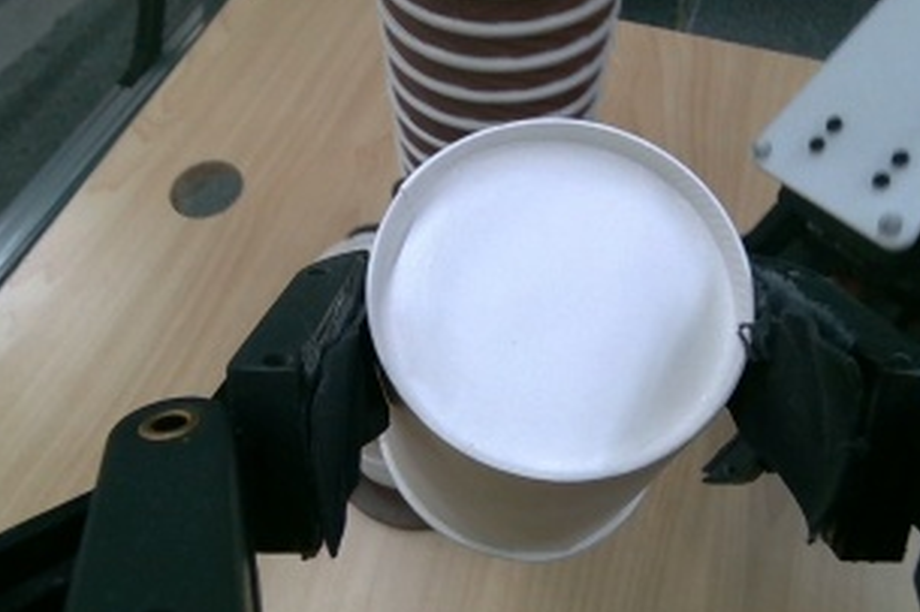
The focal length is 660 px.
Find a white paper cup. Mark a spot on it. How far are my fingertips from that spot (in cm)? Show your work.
Where the fingertips would meet: at (541, 335), depth ≈ 11.4 cm
White paper cup: at (559, 284), depth ≈ 9.2 cm
Forward = object depth − fingertip depth = 9.2 − 11.4 = -2.2 cm
Right of the fingertips ≈ 0.1 cm
Down from the fingertips ≈ -0.9 cm
Straight-line distance = √(forward² + right² + down²) = √((-2.2)² + 0.1² + (-0.9)²) = 2.4 cm
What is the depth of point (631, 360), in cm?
8.8
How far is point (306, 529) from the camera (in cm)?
7.7
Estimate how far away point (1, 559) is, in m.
0.062
